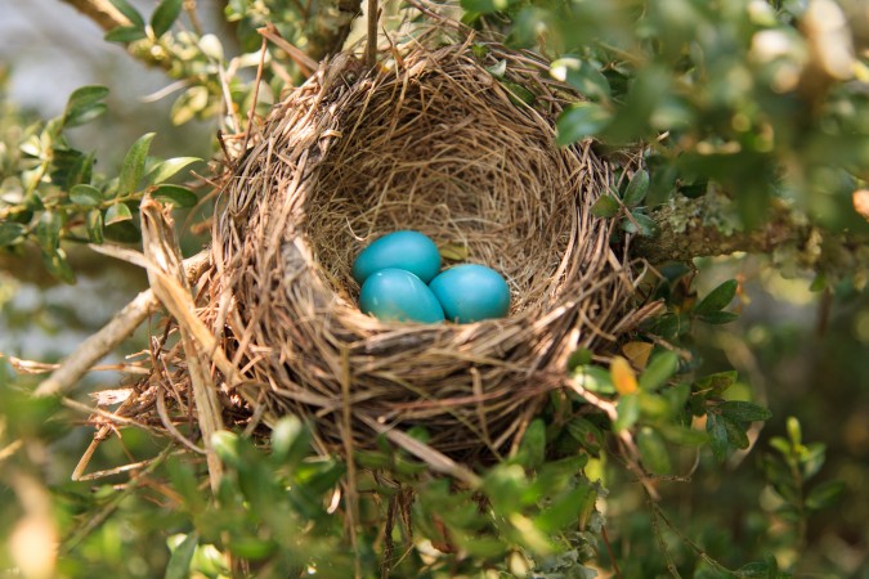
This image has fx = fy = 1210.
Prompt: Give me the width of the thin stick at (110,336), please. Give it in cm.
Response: Probably around 0.7 centimeters.

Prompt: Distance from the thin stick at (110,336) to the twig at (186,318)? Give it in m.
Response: About 0.023 meters, straight-line.

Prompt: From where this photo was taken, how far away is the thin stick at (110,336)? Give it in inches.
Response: Roughly 13.6 inches from the viewpoint.

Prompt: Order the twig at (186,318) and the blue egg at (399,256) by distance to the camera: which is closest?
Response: I'd say the twig.

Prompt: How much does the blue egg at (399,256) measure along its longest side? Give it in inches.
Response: I'd put the blue egg at (399,256) at 1.2 inches.

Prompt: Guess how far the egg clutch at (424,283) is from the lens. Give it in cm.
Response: Roughly 43.1 centimeters.

